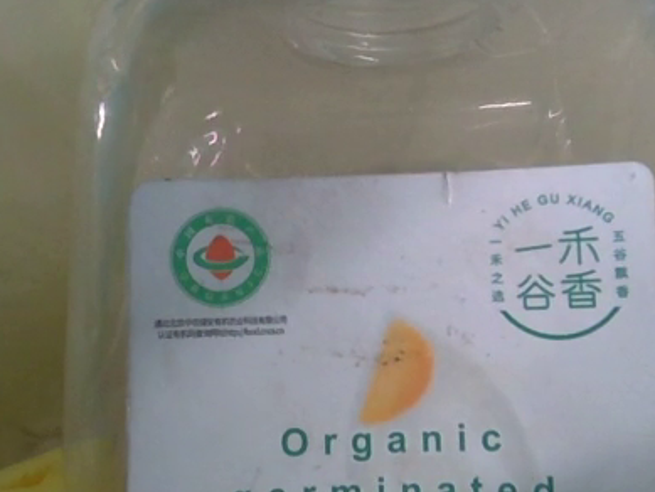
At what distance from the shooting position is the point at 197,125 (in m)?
0.076

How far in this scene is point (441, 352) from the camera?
6.7cm

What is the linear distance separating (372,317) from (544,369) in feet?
0.062

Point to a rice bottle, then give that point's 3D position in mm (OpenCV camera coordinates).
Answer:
[394,336], at (7, 9, 68)

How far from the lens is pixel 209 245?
7.0 cm

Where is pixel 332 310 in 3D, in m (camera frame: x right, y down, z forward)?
(0.001, 0.007, 0.069)

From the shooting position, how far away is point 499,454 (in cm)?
6.6

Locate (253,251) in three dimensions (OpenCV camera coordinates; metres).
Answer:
(-0.008, 0.001, 0.070)

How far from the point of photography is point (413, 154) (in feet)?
0.239

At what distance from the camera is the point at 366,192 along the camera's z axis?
7.0cm

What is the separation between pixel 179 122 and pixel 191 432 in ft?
0.111

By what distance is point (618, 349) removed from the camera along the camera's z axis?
6.7cm

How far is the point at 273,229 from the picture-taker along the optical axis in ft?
0.229

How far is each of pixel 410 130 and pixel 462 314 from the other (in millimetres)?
21
